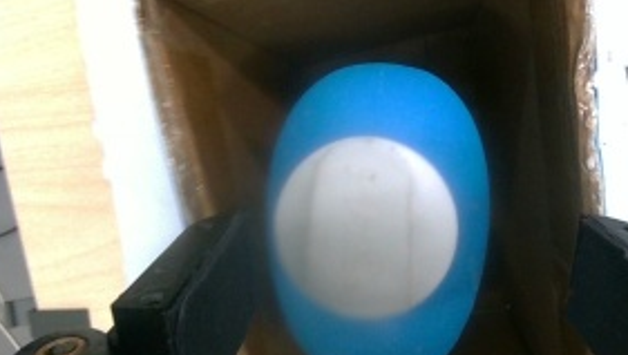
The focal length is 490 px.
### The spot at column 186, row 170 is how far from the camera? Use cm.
11.1 cm

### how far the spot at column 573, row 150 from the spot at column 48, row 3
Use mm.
330 mm

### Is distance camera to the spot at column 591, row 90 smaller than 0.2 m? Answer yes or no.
Yes

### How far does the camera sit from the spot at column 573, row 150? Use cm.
10.8 cm

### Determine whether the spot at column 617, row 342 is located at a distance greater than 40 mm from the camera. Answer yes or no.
Yes

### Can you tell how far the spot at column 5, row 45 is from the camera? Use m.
0.337 m

